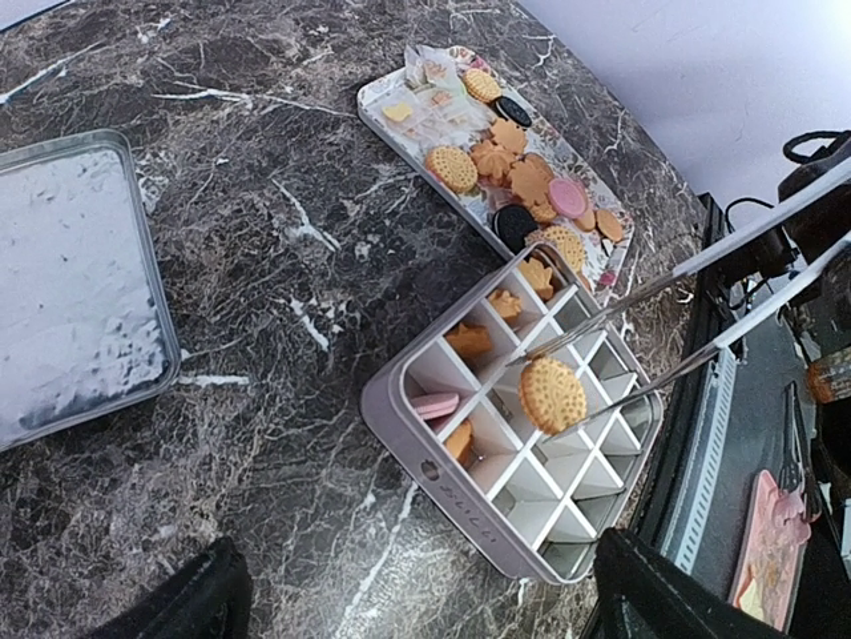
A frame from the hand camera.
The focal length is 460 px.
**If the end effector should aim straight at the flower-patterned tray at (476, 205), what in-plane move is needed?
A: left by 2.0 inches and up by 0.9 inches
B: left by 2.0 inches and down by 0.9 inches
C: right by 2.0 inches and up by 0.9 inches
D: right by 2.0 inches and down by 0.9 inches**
C

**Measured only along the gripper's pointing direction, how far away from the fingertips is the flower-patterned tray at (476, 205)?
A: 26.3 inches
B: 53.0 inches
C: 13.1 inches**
C

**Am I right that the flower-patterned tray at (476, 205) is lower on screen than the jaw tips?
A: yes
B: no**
B

